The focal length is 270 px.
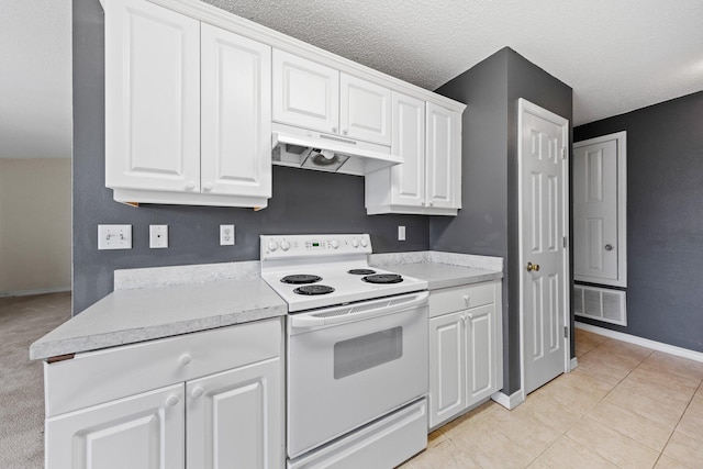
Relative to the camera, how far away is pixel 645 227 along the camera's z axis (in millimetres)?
2832

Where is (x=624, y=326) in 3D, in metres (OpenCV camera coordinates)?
(2.95, 1.00, 2.97)

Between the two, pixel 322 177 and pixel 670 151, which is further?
pixel 670 151

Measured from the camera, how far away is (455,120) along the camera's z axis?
7.21ft

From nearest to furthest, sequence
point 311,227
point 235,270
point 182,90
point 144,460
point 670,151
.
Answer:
point 144,460, point 182,90, point 235,270, point 311,227, point 670,151

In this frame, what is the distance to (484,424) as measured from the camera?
5.71ft

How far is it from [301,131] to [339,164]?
1.31 ft

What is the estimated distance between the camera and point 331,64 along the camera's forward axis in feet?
5.38

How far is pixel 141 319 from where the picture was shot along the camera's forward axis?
3.04ft

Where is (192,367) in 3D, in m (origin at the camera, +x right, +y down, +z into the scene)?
(-0.54, 0.46, 0.94)

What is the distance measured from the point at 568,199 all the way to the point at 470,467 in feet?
7.14

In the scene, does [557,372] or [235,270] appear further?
[557,372]

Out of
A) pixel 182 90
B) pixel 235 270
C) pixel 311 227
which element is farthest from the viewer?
pixel 311 227

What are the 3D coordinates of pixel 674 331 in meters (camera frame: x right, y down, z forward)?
(3.12, 0.93, 2.65)

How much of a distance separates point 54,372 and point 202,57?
1346 mm

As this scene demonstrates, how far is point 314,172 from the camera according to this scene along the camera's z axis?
1942mm

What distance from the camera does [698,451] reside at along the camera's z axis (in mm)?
1499

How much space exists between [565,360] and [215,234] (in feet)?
9.49

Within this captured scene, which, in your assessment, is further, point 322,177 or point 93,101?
point 322,177

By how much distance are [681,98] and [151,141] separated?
172 inches

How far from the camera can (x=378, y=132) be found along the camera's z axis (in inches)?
72.0

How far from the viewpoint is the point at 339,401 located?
4.04 ft

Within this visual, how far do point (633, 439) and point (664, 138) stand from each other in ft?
9.24
